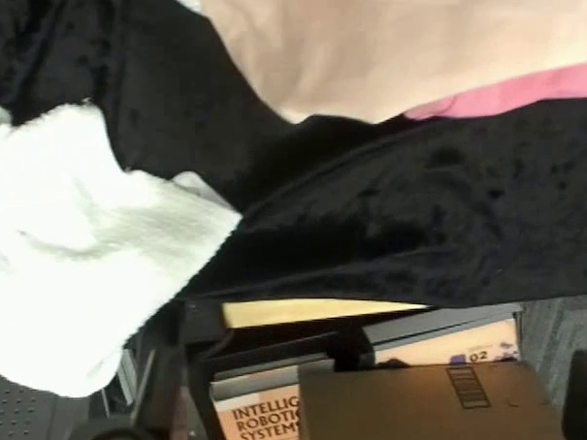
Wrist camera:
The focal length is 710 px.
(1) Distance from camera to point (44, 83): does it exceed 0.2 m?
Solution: Yes
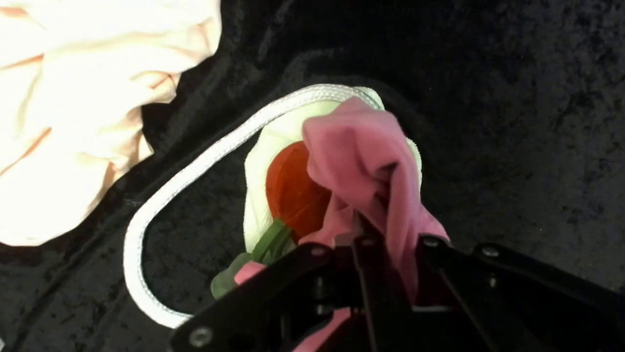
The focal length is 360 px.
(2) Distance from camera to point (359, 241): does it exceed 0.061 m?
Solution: Yes
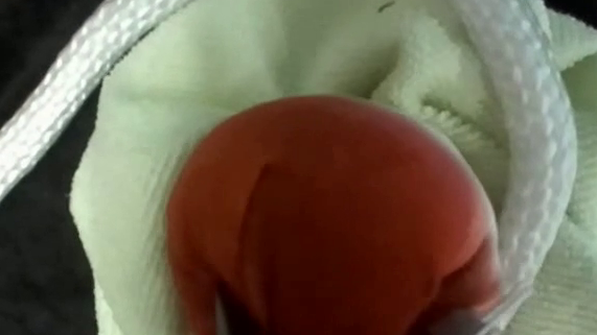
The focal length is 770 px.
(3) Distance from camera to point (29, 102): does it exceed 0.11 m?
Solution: Yes
